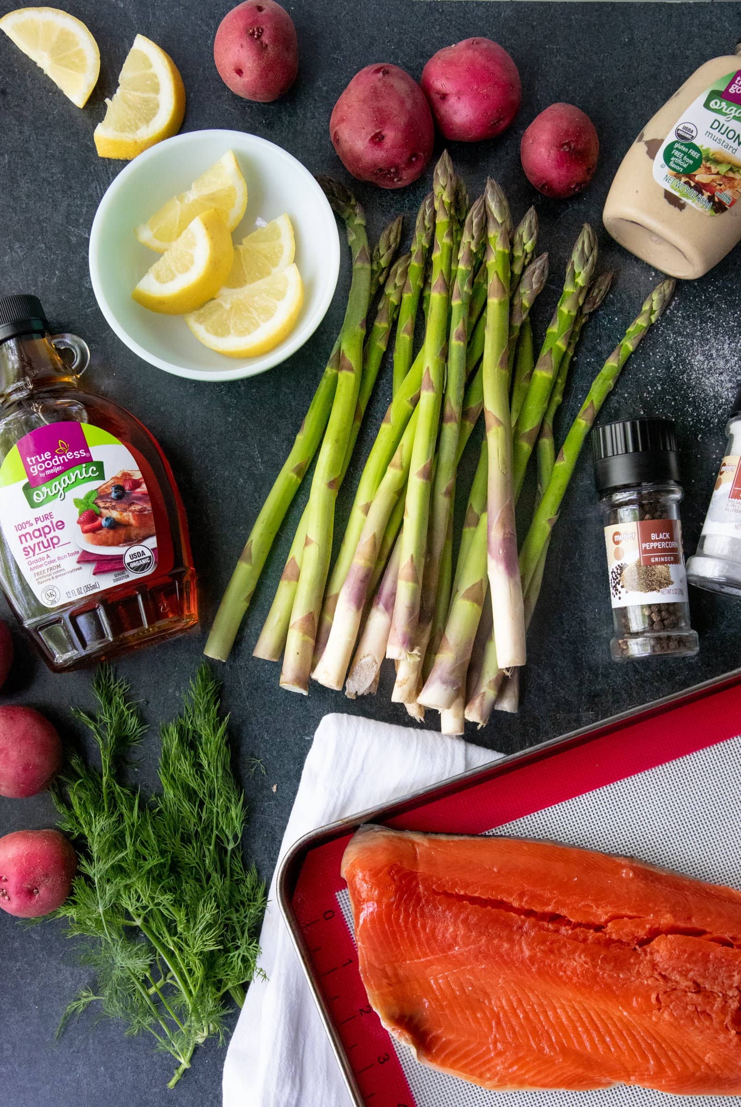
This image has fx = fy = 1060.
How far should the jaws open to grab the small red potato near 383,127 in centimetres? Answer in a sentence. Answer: The small red potato near 383,127 is roughly 4.8cm across.
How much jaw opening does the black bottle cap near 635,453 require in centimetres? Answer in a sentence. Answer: Edge to edge, the black bottle cap near 635,453 spans 3.9cm.
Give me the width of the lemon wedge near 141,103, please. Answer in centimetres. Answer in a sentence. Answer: To grasp the lemon wedge near 141,103, the gripper must open about 3.5cm.
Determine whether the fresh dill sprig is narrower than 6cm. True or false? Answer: False
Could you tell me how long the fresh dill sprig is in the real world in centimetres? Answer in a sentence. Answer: Judging from the image, the fresh dill sprig is about 20.1cm long.
